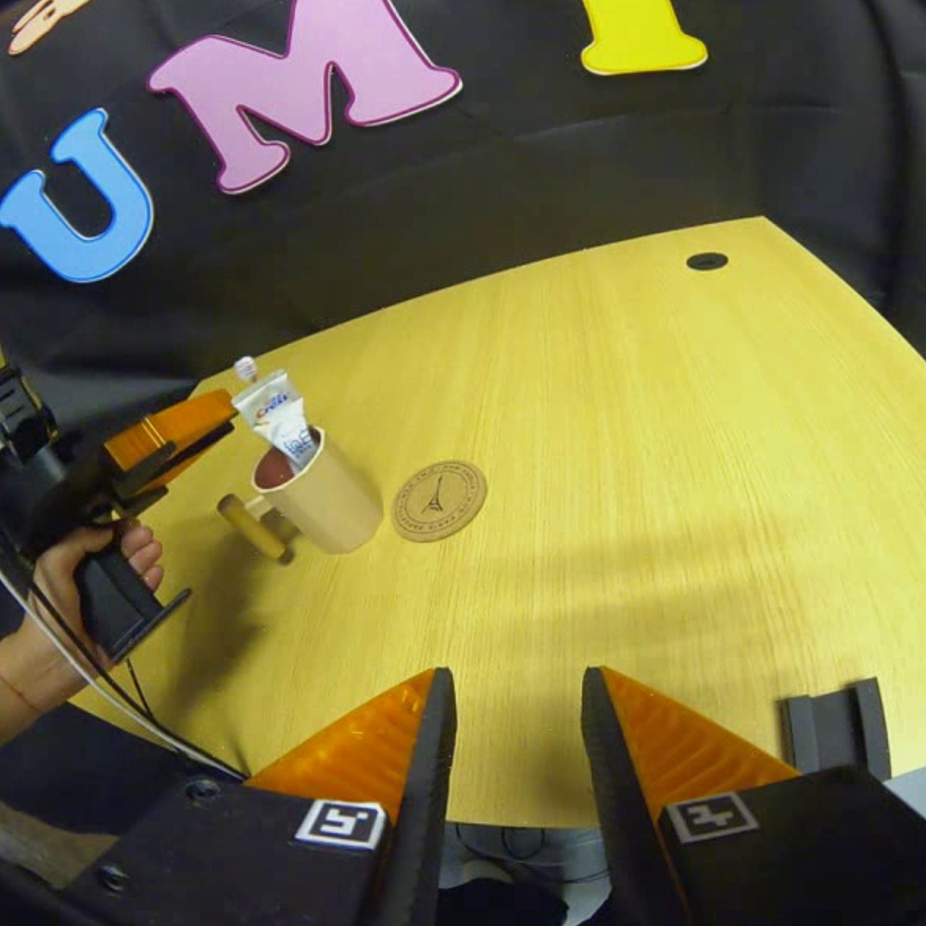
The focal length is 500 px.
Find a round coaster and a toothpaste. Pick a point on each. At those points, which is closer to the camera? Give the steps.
Round coaster: at (436, 504), depth ≈ 41.9 cm
Toothpaste: at (268, 401), depth ≈ 35.0 cm
Compare the depths: 35.0 < 41.9
Closer to the camera: toothpaste
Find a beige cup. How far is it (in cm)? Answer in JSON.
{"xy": [324, 500], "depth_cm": 38.8}
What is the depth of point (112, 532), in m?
0.244
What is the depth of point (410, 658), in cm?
31.4
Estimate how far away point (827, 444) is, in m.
0.292
